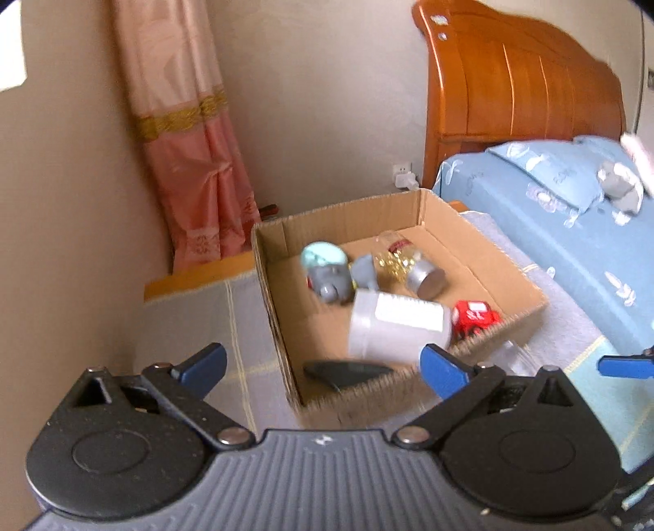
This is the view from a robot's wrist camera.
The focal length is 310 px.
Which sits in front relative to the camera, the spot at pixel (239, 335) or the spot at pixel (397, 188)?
The spot at pixel (239, 335).
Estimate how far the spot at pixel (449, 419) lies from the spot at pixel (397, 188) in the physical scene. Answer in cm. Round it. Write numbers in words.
One hundred twenty-three centimetres.
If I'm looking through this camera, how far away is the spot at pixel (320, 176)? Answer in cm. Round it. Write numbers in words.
One hundred eight centimetres.
